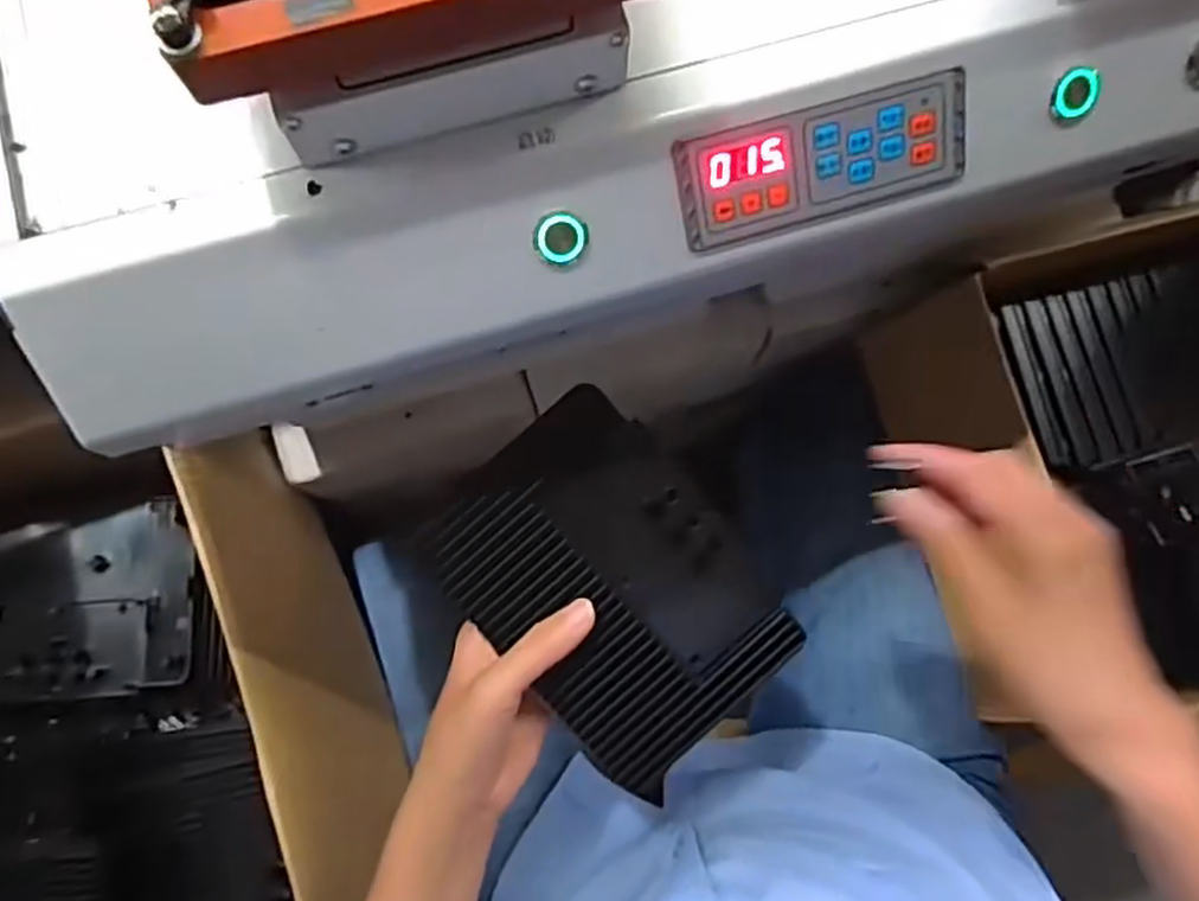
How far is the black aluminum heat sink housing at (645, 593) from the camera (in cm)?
43.3
